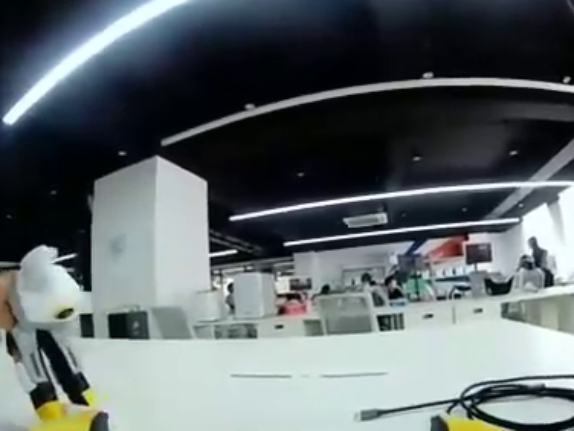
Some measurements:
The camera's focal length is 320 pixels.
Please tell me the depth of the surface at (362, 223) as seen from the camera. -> I'd estimate 5.50 metres.
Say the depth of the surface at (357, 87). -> Roughly 2.81 metres from the viewpoint.
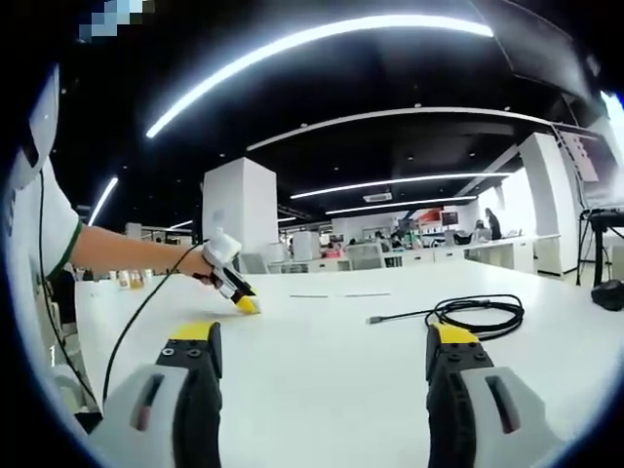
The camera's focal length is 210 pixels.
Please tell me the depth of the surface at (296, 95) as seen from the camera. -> I'd estimate 2.14 metres.
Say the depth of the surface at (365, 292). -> Roughly 0.58 metres from the viewpoint.
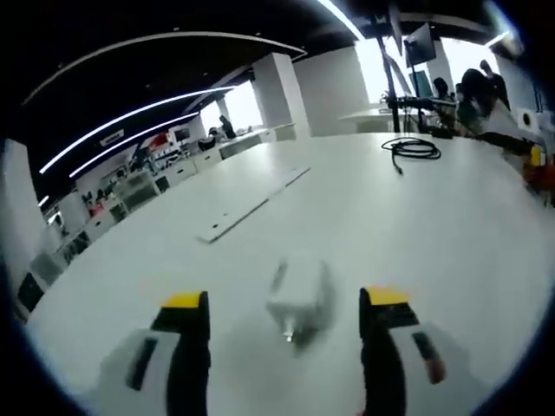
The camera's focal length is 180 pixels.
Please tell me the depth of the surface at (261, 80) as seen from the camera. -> I'd estimate 3.82 metres.
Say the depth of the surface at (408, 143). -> Roughly 0.42 metres from the viewpoint.
